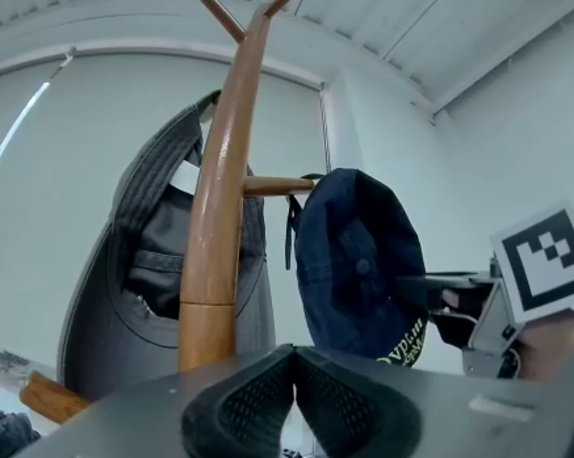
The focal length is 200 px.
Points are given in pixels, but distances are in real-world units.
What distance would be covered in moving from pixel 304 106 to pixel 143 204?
1.235m

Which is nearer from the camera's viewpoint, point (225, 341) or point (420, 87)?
point (225, 341)

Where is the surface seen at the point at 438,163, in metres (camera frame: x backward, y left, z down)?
(-1.122, -1.000, -0.459)

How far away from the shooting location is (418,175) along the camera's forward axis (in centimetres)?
94.6

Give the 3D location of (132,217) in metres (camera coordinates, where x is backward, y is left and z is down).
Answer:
(-0.137, 0.124, -0.012)

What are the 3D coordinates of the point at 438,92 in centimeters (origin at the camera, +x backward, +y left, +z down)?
(-124.6, -122.5, -115.6)

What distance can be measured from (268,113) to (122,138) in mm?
721

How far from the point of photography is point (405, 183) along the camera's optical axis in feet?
2.832

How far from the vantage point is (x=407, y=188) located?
0.860 meters

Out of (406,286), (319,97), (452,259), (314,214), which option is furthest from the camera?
(319,97)

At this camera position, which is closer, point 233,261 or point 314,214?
point 233,261

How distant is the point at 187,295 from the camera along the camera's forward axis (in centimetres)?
10.8

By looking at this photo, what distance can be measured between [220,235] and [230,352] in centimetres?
7.2

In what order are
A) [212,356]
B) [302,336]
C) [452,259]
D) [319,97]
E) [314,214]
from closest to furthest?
[212,356] → [314,214] → [302,336] → [452,259] → [319,97]

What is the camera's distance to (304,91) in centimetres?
117.6

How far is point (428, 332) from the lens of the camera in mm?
638

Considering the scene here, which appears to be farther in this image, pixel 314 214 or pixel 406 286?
pixel 406 286

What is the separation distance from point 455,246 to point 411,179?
1.475 feet

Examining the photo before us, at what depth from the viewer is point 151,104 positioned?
0.796m

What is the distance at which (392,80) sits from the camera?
3.979ft

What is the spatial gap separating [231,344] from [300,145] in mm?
1036

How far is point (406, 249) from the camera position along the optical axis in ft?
0.610

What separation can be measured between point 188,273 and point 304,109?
125.9cm
